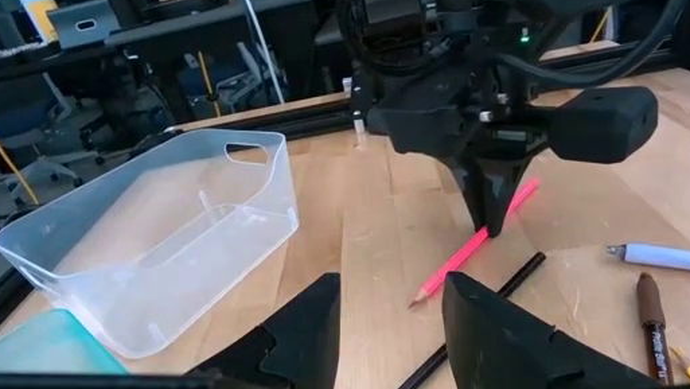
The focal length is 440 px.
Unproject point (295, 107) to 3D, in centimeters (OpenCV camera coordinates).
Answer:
(-7.4, -13.1, 66.6)

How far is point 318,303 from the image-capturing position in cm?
8.3

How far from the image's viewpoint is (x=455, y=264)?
0.303 metres

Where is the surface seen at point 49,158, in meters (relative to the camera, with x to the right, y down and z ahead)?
(-2.267, -0.275, 3.385)

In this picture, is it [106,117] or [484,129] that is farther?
[106,117]

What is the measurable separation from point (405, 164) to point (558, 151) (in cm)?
22.1

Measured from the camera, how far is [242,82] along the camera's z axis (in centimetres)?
272.1

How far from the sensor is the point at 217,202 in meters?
0.457

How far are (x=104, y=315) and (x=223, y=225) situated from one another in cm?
9.5

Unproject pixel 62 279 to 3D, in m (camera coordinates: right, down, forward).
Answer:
(-0.159, 0.048, 0.245)

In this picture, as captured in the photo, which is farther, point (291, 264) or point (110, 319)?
point (291, 264)

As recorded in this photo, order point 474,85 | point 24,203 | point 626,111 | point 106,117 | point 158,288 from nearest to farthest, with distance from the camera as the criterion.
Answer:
point 626,111, point 474,85, point 158,288, point 24,203, point 106,117

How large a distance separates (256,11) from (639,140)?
0.788m

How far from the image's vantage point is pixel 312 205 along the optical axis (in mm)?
424

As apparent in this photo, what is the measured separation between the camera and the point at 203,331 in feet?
0.988

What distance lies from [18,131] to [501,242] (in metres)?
3.532

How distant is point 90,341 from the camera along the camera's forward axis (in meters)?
0.225

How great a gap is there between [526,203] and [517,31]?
5.86 inches

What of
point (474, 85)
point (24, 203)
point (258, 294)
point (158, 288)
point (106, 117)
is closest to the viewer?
point (474, 85)

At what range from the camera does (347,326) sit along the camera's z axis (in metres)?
0.277

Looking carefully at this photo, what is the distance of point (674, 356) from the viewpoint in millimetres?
209

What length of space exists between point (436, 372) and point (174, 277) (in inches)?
7.02

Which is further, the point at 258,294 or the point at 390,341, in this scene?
the point at 258,294
